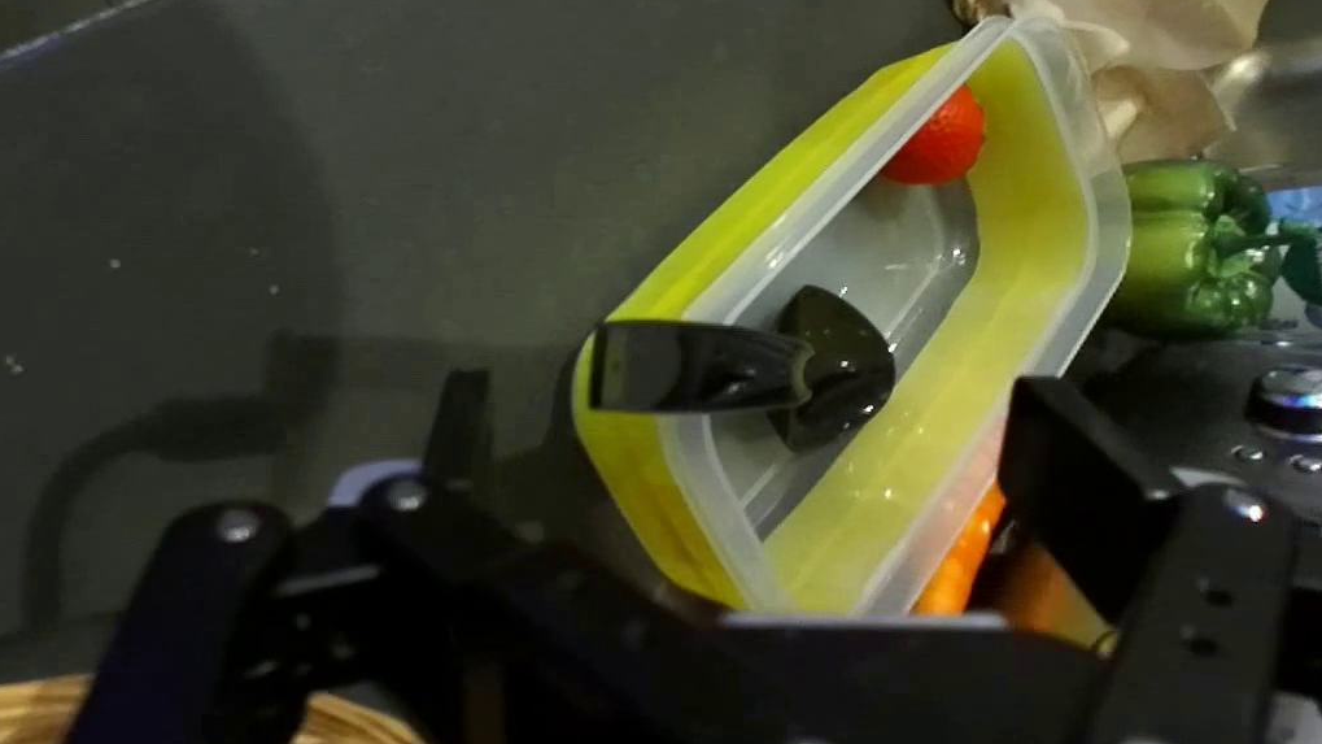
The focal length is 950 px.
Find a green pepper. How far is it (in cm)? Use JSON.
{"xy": [1203, 272], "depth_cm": 39.8}
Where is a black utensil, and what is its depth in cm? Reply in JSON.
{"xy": [689, 375], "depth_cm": 22.0}
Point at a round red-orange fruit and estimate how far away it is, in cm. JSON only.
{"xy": [932, 161], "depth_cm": 35.0}
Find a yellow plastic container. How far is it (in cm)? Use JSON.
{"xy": [977, 265], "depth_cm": 40.8}
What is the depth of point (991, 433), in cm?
32.3
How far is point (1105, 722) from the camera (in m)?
0.072
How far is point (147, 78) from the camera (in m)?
0.224
